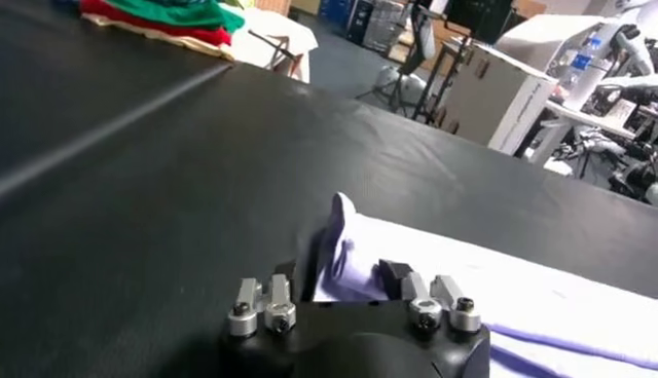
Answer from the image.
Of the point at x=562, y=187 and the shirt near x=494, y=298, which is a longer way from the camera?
point at x=562, y=187
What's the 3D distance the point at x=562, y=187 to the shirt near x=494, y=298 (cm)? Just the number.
38.0
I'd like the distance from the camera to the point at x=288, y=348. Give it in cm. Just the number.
14.3
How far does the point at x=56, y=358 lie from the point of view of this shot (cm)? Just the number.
15.0
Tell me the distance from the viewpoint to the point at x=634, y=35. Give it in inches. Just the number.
83.9
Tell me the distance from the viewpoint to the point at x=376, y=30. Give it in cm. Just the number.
568.9
